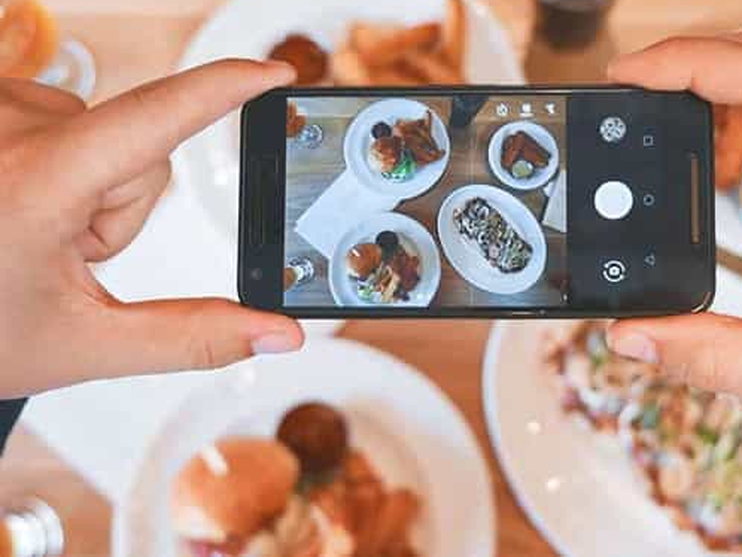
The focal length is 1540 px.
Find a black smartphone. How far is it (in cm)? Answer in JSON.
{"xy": [479, 203], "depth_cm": 48.4}
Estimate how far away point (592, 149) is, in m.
0.481
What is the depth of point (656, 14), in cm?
63.7
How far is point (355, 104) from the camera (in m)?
0.483
